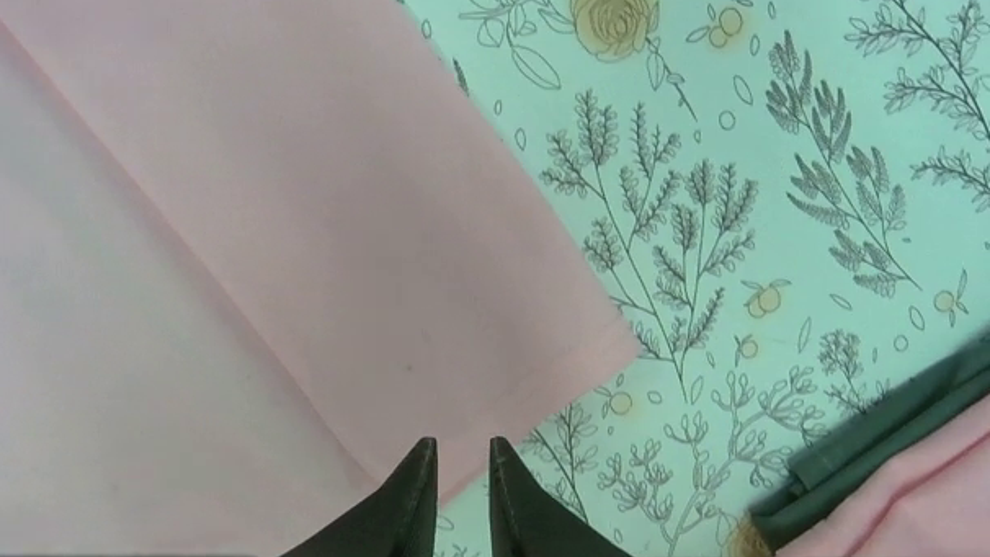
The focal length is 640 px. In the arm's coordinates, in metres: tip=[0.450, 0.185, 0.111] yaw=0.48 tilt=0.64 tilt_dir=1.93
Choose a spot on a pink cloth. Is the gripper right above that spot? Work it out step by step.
Pink cloth: pixel (922, 508)
Where the gripper would land: (444, 359)
Offset right in the picture ≈ 0.180 m
Offset up in the picture ≈ -0.055 m
Picture right, in the arm's axes = (cos(yaw), sin(yaw)) = (cos(0.48), sin(0.48)) = (0.887, 0.462)
Picture up, in the arm's axes = (-sin(yaw), cos(yaw)) = (-0.462, 0.887)
Move = offset right × picture right + offset up × picture up = 0.180 × (0.887, 0.462) + (-0.055) × (-0.462, 0.887) = (0.185, 0.034) m
Target = tip + move = (0.450, 0.185) + (0.185, 0.034) = (0.635, 0.219) m
Length of the move = √(0.185² + 0.034²) = 0.188 m
Lined up (within 0.02 m)? 0.188 ≥ 0.02, so no
